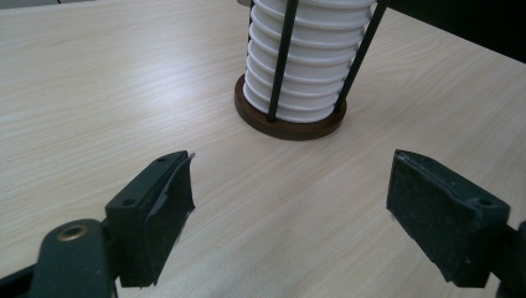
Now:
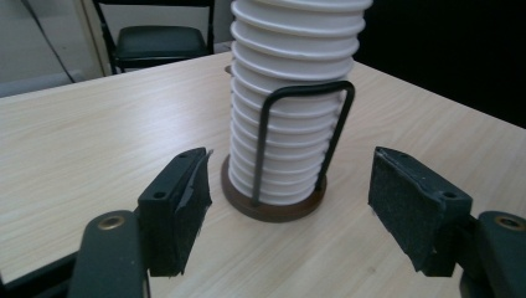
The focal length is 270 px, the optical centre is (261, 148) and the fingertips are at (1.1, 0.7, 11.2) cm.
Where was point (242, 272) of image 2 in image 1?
[257, 181]
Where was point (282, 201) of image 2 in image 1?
[300, 118]
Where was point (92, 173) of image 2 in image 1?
[98, 84]
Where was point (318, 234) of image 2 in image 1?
[336, 153]
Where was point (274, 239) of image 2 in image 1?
[290, 154]
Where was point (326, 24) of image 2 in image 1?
out of view
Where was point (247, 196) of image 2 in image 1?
[263, 112]
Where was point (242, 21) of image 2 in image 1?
out of view
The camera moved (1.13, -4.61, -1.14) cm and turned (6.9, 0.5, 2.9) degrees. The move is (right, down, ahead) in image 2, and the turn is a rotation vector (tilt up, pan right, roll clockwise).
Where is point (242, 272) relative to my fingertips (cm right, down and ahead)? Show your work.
In image 1: (257, 181)
Lens distortion: small
With the camera's turn undone = (257, 181) rotated by (-6.9, -0.5, -2.9) degrees = (257, 215)
Disparity in y = 215 - 272 = -57 px
Pixels from centre = 215 - 148 = 67 px
Depth = (focal length · move down - pixels from centre · move ahead) / disparity = (270 · (-4.61) - 67 · (-1.14)) / (-57) = (-1244.7 - (-76.38)) / (-57) = -1168.32 / (-57) = 20.5 cm
Right of the camera = (x - centre x) · depth / focal length = (242 - 261) · 20.5 / 270 = -1.4 cm
Down from the camera = (y - centre y) · depth / focal length = (272 - 148) · 20.5 / 270 = 9.4 cm
Offset = (right, down, depth) - fingertips = (-1.4, 9.4, 20.5) - (1.1, 0.7, 11.2) = (-2.5, 8.7, 9.3) cm
Would the fingertips close on that exact spot? no
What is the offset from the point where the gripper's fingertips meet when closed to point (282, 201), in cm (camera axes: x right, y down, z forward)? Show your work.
In image 1: (300, 118)
Lens distortion: small
With the camera's turn undone = (300, 118) rotated by (-6.9, -0.5, -2.9) degrees = (297, 149)
Disparity in y = 149 - 201 = -52 px
Pixels from centre = 149 - 148 = 1 px
Depth = (focal length · move down - pixels from centre · move ahead) / disparity = (270 · (-4.61) - 1 · (-1.14)) / (-52) = (-1244.7 - (-1.14)) / (-52) = -1243.56 / (-52) = 23.9 cm
Right of the camera = (x - centre x) · depth / focal length = (282 - 261) · 23.9 / 270 = 1.9 cm
Down from the camera = (y - centre y) · depth / focal length = (201 - 148) · 23.9 / 270 = 4.7 cm
Offset = (right, down, depth) - fingertips = (1.9, 4.7, 23.9) - (1.1, 0.7, 11.2) = (0.8, 4.0, 12.7) cm
Would the fingertips close on that exact spot? no
